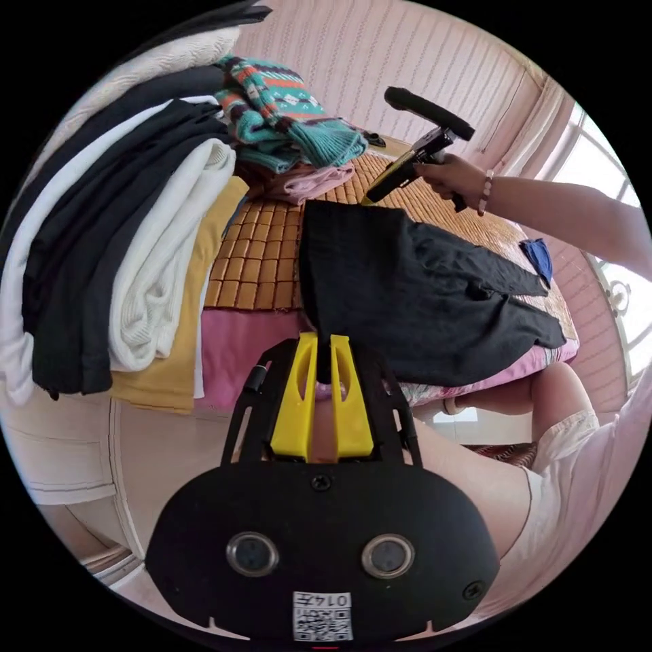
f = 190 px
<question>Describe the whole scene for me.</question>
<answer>A person is using hand-held grippers with yellow jaws to handle a black garment laid out on a brown tiled mat. Stacks of folded clothes in black, white, mustard and a teal patterned knit sit to the left and behind it. Pink striped walls and a bright window are in the background.</answer>
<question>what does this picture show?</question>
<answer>A fisheye view of someone working on a black garment with hand-held grippers, next to piles of folded clothes.</answer>
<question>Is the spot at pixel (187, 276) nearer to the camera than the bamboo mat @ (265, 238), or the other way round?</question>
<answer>the spot at pixel (187, 276)</answer>
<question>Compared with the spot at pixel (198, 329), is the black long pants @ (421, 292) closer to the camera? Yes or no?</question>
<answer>no</answer>
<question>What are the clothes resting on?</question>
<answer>They're on a brown mat made of small tiles, laid over pink fabric.</answer>
